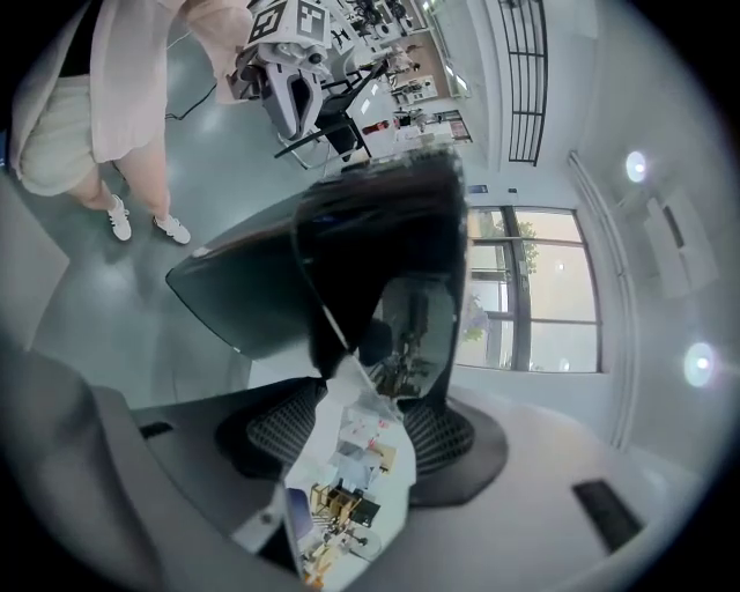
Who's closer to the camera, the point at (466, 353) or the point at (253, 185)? point at (253, 185)
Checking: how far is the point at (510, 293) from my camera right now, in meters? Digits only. 2.68
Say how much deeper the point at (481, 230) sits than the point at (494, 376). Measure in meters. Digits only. 0.88
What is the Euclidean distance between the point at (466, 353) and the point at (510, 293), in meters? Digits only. 1.41
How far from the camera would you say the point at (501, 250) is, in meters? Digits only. 2.93
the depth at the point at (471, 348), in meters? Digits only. 2.81
